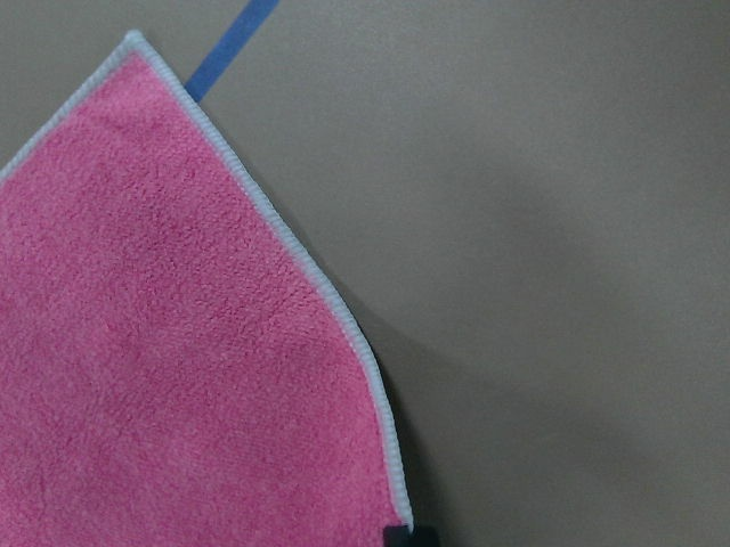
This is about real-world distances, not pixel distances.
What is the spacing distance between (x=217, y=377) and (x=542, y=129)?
0.159 metres

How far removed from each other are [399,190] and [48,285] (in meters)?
0.164

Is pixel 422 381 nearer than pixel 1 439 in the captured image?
Yes

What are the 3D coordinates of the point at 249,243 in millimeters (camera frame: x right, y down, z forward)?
(-47, -12, 214)

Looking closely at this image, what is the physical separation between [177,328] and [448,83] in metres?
0.147

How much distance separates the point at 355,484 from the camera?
19.7 centimetres

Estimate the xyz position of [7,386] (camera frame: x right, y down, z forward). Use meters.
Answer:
(-0.166, 0.054, 0.243)

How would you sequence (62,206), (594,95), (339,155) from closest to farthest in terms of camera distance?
(594,95) → (339,155) → (62,206)

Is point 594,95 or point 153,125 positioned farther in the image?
point 153,125

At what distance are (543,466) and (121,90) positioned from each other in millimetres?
228

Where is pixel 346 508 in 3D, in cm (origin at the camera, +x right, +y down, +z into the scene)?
(-0.7, 8.9, 19.8)

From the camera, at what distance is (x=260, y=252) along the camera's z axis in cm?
21.3

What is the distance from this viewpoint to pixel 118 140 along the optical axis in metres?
0.228

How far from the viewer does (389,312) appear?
20.1 cm

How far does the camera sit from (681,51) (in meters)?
0.177

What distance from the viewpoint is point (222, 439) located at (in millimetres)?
215

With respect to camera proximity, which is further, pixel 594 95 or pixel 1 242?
pixel 1 242

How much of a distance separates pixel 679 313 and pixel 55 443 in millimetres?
261

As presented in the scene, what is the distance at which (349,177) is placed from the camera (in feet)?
0.670

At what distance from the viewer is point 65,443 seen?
0.236 metres

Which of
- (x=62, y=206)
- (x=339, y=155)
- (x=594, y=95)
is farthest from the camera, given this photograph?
(x=62, y=206)

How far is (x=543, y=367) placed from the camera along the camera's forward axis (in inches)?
7.40

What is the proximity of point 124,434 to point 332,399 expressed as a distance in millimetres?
97
